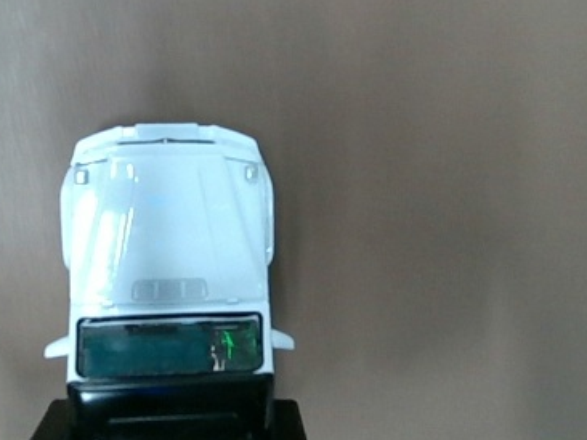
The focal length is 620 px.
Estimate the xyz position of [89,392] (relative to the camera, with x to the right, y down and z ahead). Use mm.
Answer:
(-43, 36, 128)

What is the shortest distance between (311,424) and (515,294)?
7.0 cm

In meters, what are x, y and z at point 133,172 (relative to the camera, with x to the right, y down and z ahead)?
(-0.037, -0.011, 0.141)

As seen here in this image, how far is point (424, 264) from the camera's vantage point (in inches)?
7.22

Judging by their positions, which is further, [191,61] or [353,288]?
[353,288]

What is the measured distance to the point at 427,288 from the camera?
0.185m

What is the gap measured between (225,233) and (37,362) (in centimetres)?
6.9

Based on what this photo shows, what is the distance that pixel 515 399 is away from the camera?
0.645ft

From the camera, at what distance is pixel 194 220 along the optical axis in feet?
0.470

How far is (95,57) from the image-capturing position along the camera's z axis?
0.154 meters

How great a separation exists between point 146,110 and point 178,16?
1.00 inches

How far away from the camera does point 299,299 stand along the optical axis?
0.178 meters

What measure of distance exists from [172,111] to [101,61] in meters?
0.022

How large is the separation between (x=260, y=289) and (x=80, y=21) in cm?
8.2

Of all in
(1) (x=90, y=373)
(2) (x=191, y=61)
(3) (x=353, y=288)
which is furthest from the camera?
(3) (x=353, y=288)

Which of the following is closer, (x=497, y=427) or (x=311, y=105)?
(x=311, y=105)

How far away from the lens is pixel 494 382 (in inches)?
7.65

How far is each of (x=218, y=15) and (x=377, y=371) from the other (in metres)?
0.110

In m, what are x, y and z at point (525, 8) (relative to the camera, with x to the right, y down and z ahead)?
(0.063, -0.058, 0.176)

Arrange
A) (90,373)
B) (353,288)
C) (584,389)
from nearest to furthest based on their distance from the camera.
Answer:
1. (90,373)
2. (353,288)
3. (584,389)

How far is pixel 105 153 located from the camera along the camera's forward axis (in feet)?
0.463

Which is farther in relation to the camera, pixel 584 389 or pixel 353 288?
pixel 584 389

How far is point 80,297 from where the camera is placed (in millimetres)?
138
